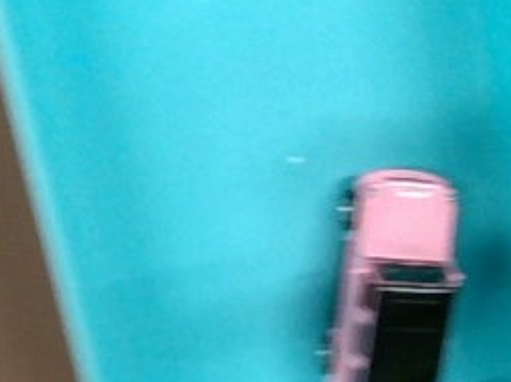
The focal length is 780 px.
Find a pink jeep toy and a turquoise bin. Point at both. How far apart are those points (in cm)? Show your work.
Pink jeep toy: at (394, 288), depth ≈ 37.7 cm
Turquoise bin: at (213, 100), depth ≈ 38.5 cm
Offset in the image plane ≈ 12.7 cm
Depth offset = 38.5 - 37.7 = 0.8 cm
Straight-line distance = √(offset in the image plane² + depth offset²) = √(12.7² + 0.8²) = 12.7 cm
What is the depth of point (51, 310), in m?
0.40
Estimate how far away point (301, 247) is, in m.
0.41
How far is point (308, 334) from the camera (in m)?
0.42
